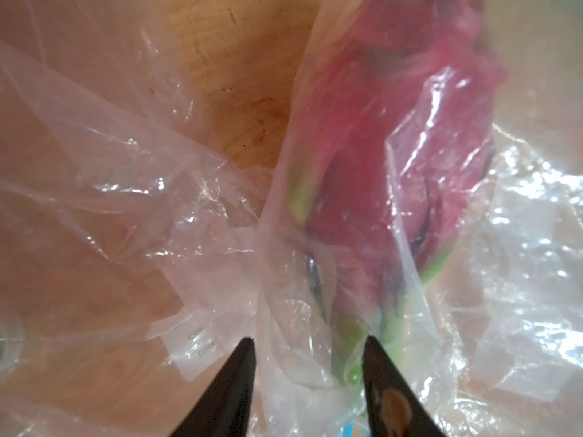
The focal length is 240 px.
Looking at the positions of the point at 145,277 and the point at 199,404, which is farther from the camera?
the point at 145,277

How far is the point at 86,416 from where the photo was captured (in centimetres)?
15.8

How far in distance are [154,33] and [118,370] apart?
0.192 m

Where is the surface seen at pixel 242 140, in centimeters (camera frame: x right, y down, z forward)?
(-3.0, -4.6, 15.5)

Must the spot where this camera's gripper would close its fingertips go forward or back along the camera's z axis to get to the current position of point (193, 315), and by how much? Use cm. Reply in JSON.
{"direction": "forward", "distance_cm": 6.2}

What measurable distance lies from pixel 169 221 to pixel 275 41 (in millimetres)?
124

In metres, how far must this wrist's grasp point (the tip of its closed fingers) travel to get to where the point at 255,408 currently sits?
0.094

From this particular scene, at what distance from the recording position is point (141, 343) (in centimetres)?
15.8

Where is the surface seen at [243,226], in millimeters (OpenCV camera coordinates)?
(-30, 4, 157)

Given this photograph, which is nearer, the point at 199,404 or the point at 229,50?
the point at 199,404

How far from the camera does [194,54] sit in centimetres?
15.1

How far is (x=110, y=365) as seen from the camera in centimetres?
15.7

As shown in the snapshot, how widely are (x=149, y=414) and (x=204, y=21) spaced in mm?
229

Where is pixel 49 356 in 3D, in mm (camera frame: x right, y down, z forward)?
(-141, 76, 155)

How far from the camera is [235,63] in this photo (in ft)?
0.501

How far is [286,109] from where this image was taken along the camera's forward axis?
0.155 meters

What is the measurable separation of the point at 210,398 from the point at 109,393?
0.445ft

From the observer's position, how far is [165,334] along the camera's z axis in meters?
0.158

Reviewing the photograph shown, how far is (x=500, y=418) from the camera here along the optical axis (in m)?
0.168

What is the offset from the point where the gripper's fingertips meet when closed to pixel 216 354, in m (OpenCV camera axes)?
(-0.053, 0.032, 0.064)

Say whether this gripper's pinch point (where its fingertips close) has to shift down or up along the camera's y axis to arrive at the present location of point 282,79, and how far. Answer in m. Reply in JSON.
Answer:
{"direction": "up", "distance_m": 0.130}

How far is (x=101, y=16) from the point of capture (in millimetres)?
148

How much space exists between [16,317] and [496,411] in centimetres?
31.0

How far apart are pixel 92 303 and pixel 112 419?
0.067 m

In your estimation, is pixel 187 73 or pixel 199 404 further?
pixel 187 73
